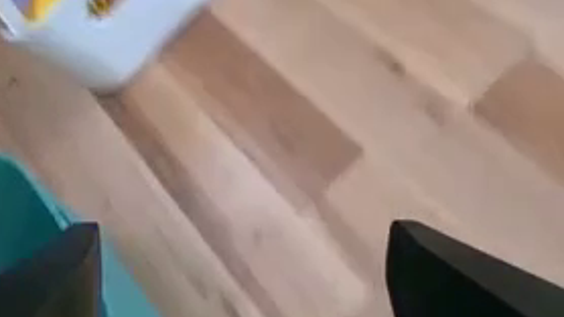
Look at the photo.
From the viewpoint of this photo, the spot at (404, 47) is 33.6 cm away.
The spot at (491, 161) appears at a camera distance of 30.1 cm.
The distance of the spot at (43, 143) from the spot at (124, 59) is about 7.9 cm.
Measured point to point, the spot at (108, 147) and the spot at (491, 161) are 20.7 cm apart.
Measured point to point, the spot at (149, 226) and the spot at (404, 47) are 16.0 cm apart.
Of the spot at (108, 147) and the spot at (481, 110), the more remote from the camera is the spot at (108, 147).
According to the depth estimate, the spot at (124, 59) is 37.3 cm from the camera.
